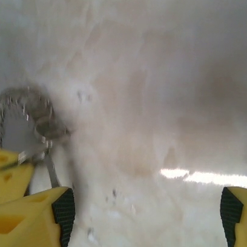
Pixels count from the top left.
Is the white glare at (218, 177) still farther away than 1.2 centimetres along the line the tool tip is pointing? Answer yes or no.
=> yes
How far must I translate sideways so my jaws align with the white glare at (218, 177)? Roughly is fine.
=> 4 centimetres to the right
